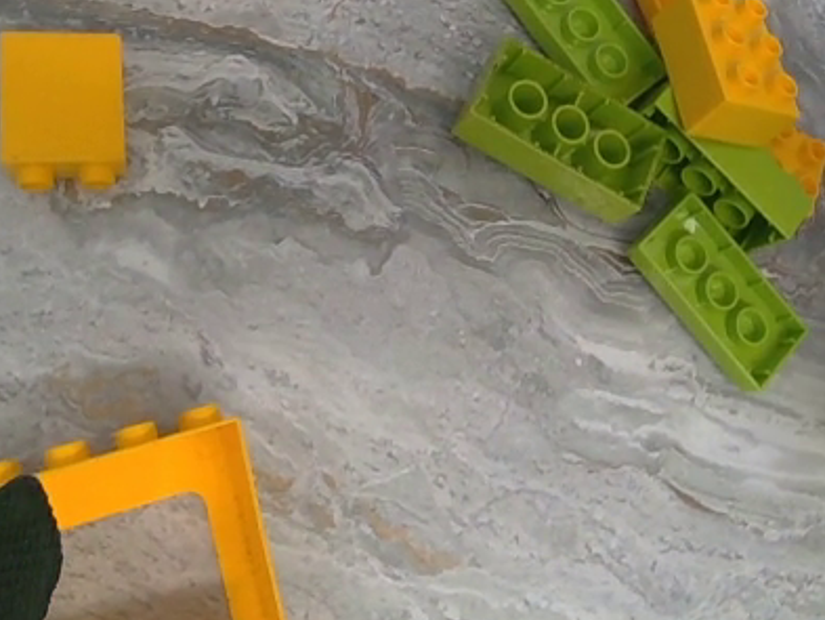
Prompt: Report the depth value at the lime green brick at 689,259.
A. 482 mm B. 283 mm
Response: B.

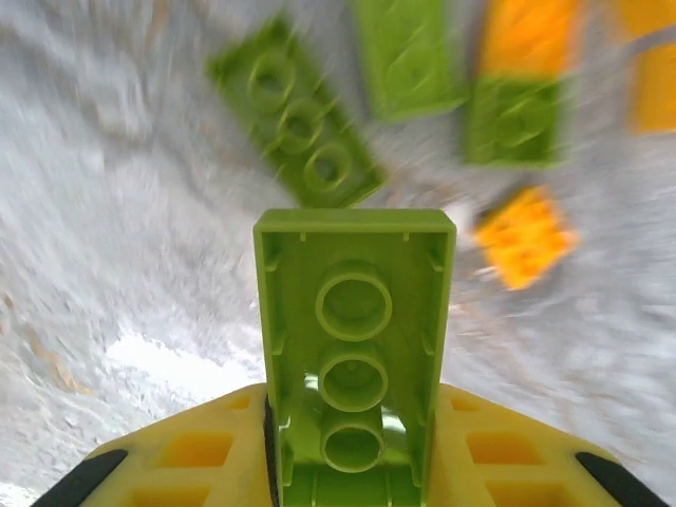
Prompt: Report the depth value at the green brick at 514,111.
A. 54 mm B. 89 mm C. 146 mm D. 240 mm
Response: C.

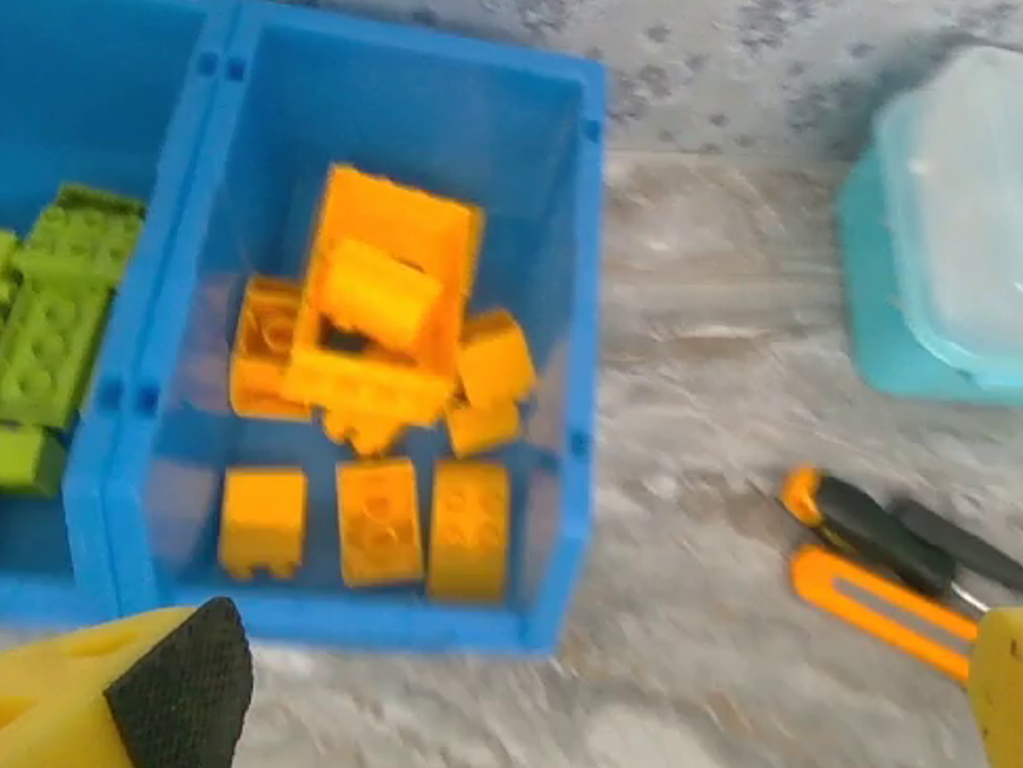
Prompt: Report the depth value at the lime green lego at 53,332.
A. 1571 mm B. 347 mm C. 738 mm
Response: B.

